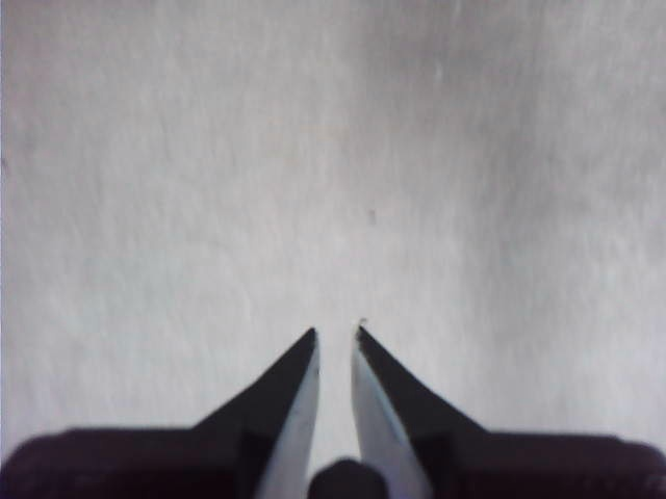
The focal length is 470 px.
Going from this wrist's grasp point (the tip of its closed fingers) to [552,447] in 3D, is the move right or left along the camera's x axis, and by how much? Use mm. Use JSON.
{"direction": "right", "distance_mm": 26}

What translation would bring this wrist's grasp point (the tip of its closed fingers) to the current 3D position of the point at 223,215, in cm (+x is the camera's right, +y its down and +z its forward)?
(-8.5, -4.9, 20.3)

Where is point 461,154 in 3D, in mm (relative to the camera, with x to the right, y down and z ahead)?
(97, -76, 380)

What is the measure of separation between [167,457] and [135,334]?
11.74 inches

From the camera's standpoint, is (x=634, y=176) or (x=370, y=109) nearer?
(x=370, y=109)

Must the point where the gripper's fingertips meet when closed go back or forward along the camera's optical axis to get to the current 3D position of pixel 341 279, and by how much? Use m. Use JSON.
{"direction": "forward", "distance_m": 0.224}

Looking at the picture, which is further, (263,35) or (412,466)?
(263,35)

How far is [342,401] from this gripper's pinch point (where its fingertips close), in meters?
0.242

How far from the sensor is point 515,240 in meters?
0.392

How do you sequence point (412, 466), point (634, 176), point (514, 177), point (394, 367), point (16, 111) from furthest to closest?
point (634, 176) → point (514, 177) → point (16, 111) → point (394, 367) → point (412, 466)

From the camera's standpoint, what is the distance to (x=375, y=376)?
3.92 inches

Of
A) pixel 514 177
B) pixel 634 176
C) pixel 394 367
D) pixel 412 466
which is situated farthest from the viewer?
pixel 634 176

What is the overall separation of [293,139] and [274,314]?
0.429 ft

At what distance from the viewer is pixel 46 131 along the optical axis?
1.018 feet

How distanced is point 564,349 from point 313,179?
25.7cm

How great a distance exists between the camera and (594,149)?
40.8 centimetres

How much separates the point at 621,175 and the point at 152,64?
1.285 ft

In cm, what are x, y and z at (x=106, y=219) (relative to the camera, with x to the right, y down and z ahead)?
(-15.9, -1.9, 31.9)

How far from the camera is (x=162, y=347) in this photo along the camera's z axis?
32.8 centimetres

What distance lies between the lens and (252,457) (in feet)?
0.202

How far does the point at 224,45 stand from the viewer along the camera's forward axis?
337 mm

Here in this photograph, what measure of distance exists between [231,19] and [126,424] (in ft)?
0.964

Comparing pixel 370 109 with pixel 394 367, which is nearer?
pixel 394 367

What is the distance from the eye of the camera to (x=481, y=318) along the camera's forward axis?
385 mm

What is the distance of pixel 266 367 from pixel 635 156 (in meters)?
0.365

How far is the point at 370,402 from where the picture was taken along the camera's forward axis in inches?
4.02

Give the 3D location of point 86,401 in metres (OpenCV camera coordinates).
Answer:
(-0.171, 0.104, 0.317)
